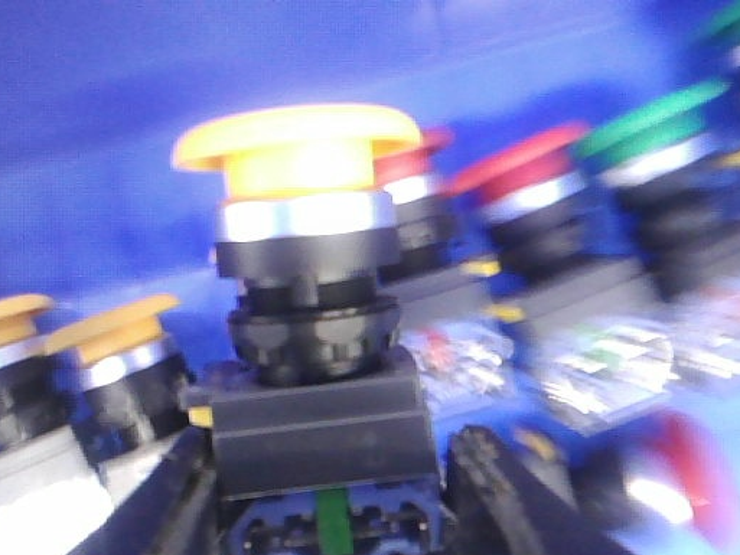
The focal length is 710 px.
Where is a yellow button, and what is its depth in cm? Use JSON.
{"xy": [296, 150], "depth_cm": 10.1}
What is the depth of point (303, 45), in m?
0.20
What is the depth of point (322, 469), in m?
0.10
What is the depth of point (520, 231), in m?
0.21
